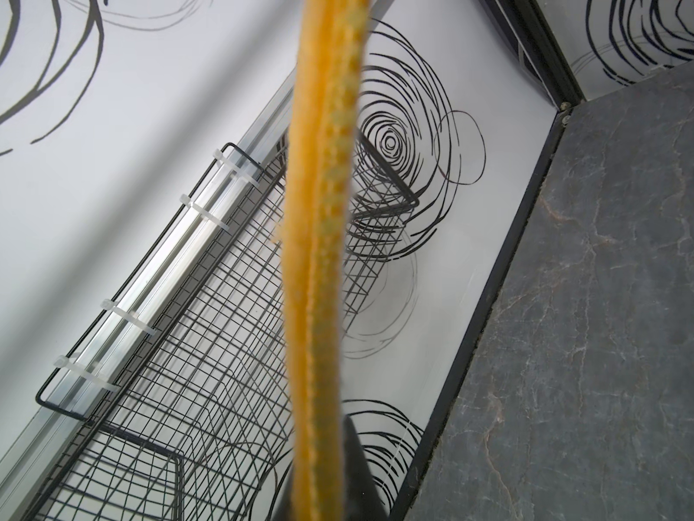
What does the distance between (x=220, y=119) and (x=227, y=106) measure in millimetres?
16

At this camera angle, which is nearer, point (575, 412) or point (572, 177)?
point (575, 412)

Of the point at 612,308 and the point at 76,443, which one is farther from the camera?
the point at 612,308

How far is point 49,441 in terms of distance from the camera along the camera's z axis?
212 mm

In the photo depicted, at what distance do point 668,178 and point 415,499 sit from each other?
1.570 ft

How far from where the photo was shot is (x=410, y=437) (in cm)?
43.8

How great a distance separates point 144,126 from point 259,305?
20.3 cm

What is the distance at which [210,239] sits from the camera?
274 millimetres

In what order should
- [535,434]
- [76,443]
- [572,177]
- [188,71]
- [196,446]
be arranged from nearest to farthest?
[76,443] → [188,71] → [196,446] → [535,434] → [572,177]

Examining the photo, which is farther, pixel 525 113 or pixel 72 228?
pixel 525 113

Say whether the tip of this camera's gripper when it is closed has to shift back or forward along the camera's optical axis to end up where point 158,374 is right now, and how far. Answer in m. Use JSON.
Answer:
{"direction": "forward", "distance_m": 0.167}

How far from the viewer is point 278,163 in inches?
13.32

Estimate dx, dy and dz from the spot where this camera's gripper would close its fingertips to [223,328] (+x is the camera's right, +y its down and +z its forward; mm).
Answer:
(-125, 16, 203)

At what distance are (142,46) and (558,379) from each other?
0.54 m

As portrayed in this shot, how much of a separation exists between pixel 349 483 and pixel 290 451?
1.180 feet

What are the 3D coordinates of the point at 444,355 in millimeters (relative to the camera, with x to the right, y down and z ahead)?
(152, 141, 470)

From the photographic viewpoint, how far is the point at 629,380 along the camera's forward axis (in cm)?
29.9

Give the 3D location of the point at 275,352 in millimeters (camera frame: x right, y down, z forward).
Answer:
(-90, 106, 353)

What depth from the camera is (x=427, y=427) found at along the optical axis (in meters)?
0.44

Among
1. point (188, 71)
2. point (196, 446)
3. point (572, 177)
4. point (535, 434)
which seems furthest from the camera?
point (572, 177)

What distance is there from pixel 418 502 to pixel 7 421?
0.44 m

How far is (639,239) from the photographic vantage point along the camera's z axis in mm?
358

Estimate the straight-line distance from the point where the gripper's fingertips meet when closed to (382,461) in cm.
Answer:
39.6

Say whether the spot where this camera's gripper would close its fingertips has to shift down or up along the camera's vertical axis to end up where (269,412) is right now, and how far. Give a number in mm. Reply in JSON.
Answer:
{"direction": "down", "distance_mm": 123}

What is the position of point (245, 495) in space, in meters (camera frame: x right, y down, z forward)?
(-0.122, 0.261, 0.335)

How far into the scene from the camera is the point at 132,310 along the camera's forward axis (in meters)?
0.24

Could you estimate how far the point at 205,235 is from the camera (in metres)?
0.27
